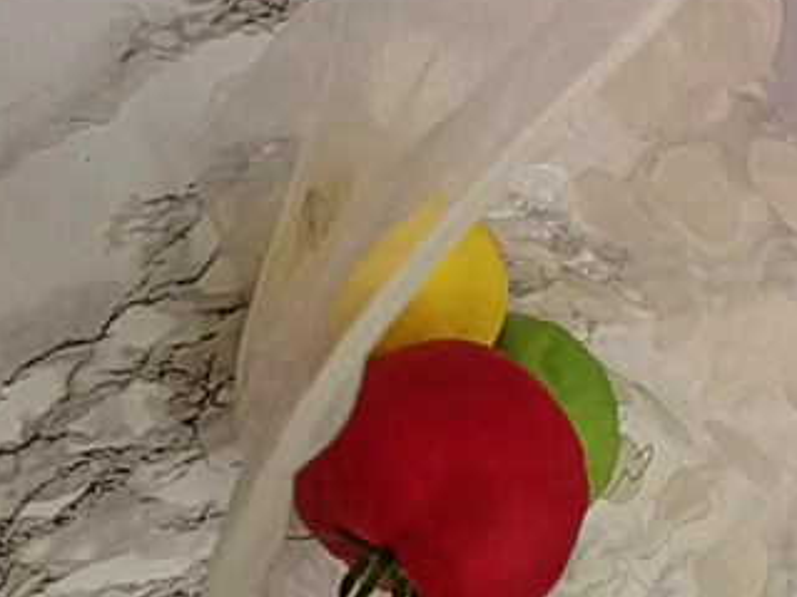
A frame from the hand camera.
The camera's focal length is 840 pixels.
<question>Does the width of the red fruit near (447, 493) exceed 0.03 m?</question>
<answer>yep</answer>
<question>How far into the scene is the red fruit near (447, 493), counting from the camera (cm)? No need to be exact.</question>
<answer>Looks like 19 cm.</answer>
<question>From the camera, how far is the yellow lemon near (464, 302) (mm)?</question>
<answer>I'd estimate 237 mm.</answer>
